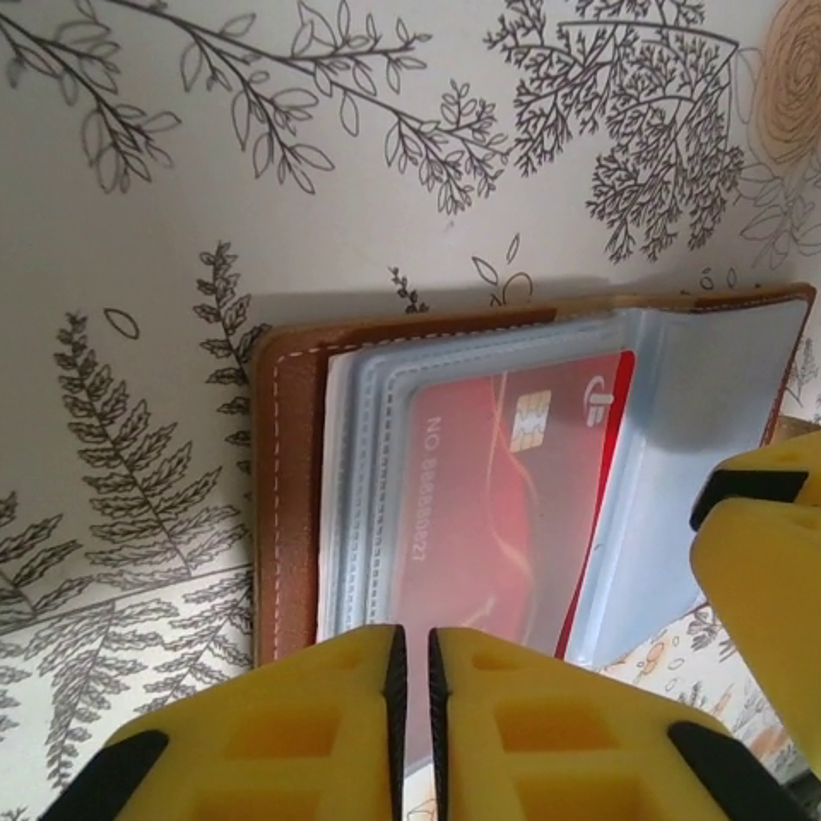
[request] Find how much the brown card holder at 291,360 is above or below the end effector axis, per the wrist camera.
a) down 1.5 inches
b) up 1.5 inches
[reply] b
[request] Is the target, the brown card holder at 291,360, left or right of where the fingers are?
a) left
b) right
[reply] a
[request] Along the direction of approach, how far does the brown card holder at 291,360 lie ahead of the tips?
[reply] 0.6 inches
